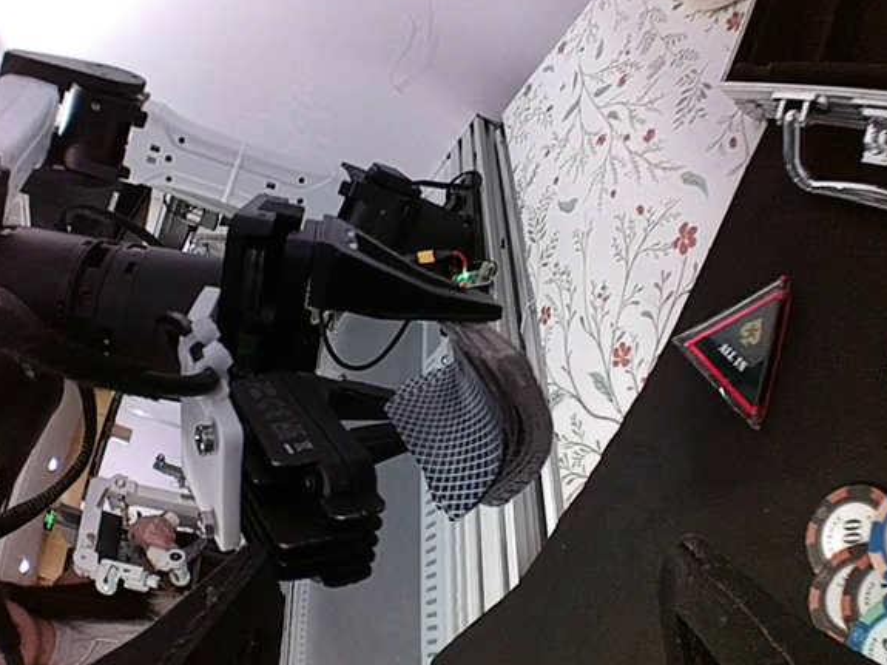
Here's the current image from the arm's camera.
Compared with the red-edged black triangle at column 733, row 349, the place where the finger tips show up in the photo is lower.
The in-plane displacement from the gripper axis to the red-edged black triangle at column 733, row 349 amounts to 125 millimetres to the right and 27 millimetres down.
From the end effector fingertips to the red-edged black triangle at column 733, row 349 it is 183 millimetres.
